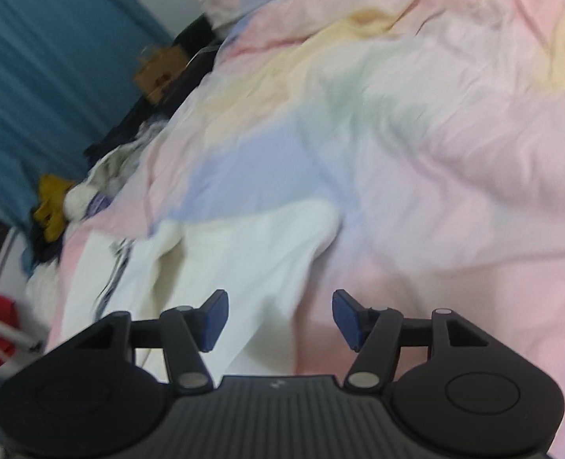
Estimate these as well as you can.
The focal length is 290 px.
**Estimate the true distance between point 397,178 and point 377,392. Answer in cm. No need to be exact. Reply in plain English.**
The Euclidean distance from point 397,178 to point 377,392 measures 20 cm.

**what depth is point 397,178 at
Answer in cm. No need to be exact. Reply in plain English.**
In this image, the depth of point 397,178 is roughly 23 cm.

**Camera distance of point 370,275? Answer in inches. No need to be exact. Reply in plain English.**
Along the camera's viewing axis, point 370,275 is 8 in out.

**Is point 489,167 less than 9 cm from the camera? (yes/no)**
No

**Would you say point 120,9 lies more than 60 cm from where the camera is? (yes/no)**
Yes

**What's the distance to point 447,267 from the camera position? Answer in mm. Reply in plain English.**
Point 447,267 appears at a camera distance of 168 mm.

